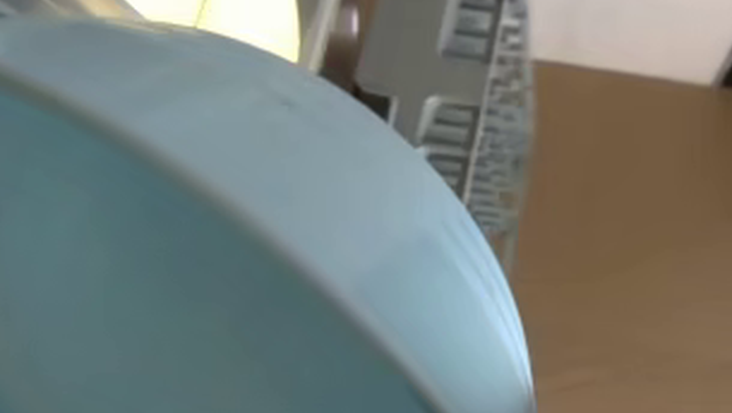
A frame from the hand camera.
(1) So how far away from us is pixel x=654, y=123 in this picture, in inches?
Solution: Around 44.5 in.
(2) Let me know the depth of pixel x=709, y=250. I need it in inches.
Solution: Around 42.2 in.
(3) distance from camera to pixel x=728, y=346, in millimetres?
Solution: Depth: 1039 mm.
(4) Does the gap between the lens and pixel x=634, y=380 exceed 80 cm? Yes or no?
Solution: Yes.
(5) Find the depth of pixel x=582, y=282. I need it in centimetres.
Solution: 111.1 cm or so.
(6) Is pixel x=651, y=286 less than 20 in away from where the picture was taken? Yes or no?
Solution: No.
